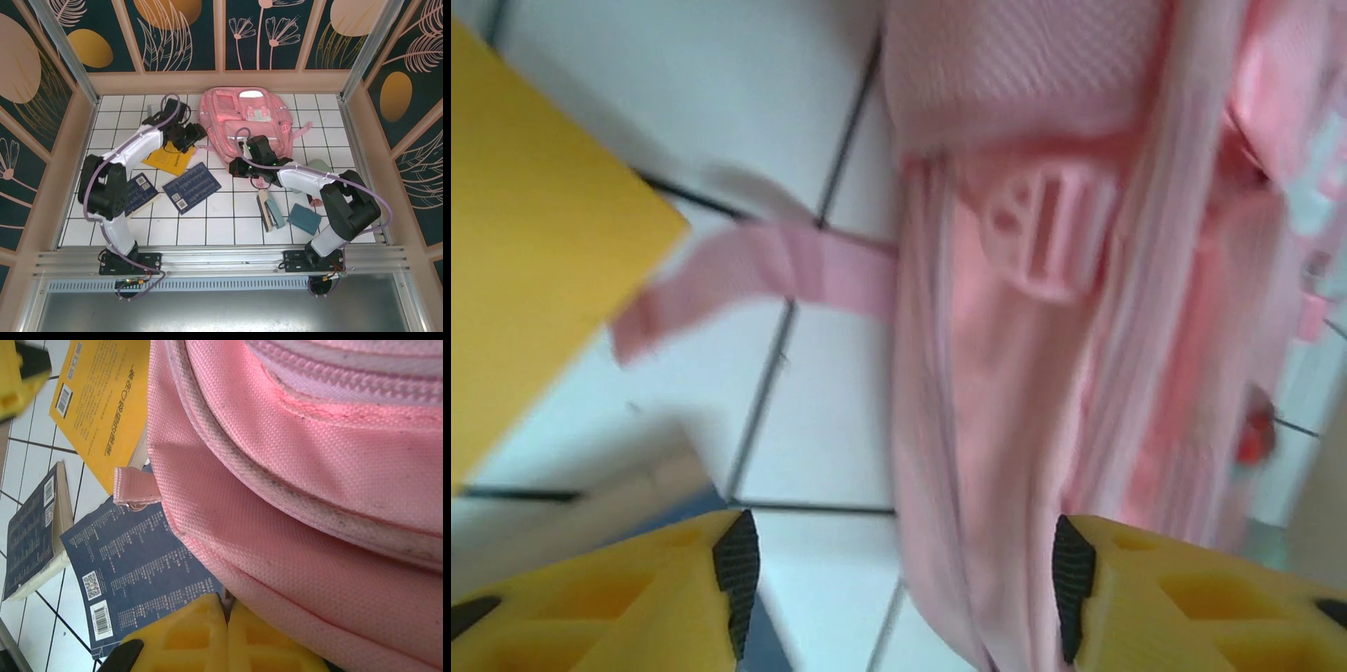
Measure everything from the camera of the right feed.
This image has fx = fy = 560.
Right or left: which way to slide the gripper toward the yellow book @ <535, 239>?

left

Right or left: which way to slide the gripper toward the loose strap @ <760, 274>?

left

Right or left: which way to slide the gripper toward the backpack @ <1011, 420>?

right

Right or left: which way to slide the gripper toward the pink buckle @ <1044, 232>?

right

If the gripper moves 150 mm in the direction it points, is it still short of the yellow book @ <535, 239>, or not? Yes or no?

no

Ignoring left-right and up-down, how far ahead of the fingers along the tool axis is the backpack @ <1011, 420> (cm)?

7.3 cm

